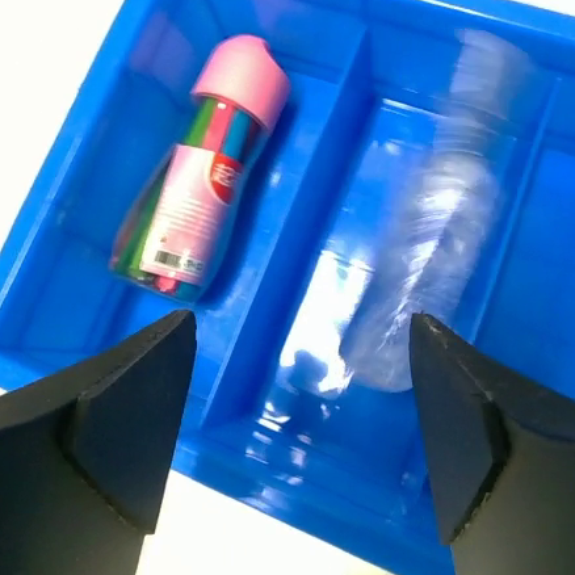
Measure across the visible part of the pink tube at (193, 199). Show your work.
True size ≈ 12.6 cm
Edge pixels: (149, 288), (269, 48)
Apparent size = √((269 − 149)² + (288 − 48)²) = 268 px
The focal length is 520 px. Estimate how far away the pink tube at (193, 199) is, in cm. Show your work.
Depth = focal length × true size / apparent size = 520 × 12.6 / 268 = 24.4 cm
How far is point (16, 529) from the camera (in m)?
0.066
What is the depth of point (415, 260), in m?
0.207
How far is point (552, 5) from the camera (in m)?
0.275
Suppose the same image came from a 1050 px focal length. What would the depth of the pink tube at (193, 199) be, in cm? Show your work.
Depth = focal length × true size / apparent size = 1050 × 12.6 / 268 = 49.4 cm
